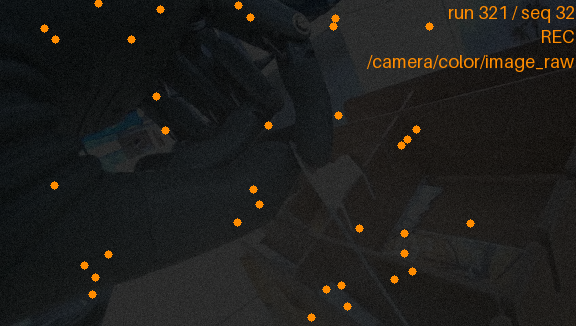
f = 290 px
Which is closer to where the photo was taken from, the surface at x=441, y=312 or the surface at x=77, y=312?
the surface at x=441, y=312

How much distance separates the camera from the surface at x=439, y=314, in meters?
0.105 m

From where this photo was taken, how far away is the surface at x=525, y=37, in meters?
0.561 m

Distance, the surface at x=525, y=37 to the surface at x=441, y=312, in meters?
0.676 m

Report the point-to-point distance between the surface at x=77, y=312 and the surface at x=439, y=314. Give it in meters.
1.352 m

